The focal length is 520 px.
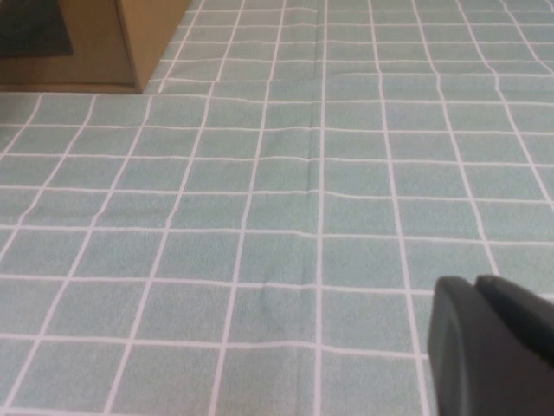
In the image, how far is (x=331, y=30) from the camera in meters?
0.54

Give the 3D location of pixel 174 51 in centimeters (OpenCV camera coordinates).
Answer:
(-9.4, -16.0, 51.7)

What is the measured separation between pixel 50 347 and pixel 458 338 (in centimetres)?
24.1

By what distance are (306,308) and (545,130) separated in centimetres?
24.4

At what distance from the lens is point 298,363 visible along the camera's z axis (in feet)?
0.83

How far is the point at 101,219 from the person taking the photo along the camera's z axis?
0.34m

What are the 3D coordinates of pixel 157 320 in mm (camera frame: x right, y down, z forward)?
(-59, 56, 277)

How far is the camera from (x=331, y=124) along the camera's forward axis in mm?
410

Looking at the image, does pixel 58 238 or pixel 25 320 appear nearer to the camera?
pixel 25 320

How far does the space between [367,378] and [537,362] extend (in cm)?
19.5

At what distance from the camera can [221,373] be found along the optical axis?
25.2 centimetres

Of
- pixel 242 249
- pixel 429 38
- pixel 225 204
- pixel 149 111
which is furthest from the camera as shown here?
pixel 429 38

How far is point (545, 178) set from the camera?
0.35 m

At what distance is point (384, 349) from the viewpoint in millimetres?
258

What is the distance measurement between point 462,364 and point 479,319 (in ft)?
0.08

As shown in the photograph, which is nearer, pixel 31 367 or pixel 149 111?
pixel 31 367

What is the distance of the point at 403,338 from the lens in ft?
0.86

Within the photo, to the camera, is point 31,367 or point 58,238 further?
point 58,238

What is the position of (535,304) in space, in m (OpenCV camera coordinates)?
(0.047, 0.016, 0.093)

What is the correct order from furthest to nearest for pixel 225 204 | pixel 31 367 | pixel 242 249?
pixel 225 204, pixel 242 249, pixel 31 367

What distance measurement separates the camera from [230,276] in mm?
297

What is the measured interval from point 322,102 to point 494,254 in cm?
19.6

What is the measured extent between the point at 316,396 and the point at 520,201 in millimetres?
190
